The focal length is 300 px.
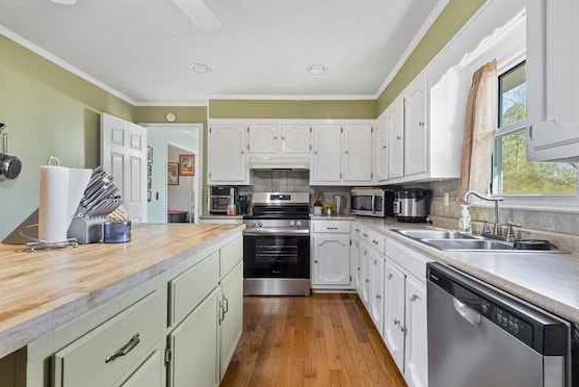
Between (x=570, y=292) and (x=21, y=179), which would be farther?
(x=21, y=179)

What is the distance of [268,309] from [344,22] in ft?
8.68

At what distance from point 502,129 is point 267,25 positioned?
1.85 metres

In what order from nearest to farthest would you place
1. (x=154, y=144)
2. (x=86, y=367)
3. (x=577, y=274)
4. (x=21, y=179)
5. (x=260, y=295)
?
(x=86, y=367), (x=577, y=274), (x=21, y=179), (x=260, y=295), (x=154, y=144)

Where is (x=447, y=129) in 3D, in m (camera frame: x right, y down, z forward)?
(1.14, -0.46, 2.12)

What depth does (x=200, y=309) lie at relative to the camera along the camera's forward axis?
52.6 inches

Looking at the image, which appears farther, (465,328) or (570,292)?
(465,328)

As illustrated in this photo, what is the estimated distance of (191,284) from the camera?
1.25m

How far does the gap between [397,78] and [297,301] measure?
258 centimetres

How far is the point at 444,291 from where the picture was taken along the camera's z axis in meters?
1.11

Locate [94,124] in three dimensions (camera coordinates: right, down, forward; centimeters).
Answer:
(-226, -80, 362)

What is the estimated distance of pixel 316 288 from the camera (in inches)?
137

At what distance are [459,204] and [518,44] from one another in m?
1.08

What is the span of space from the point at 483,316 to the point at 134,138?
429cm

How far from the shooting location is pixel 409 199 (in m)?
2.69

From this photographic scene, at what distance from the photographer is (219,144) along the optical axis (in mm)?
3904

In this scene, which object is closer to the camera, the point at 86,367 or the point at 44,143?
the point at 86,367

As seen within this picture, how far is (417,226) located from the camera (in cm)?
244

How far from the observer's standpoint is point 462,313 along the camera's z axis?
985 mm

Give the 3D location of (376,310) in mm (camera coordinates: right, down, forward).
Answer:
(707, 944, 2341)

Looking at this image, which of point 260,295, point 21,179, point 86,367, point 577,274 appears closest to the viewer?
point 86,367

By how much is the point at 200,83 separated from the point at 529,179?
3.36 m

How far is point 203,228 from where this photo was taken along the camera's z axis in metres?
1.96
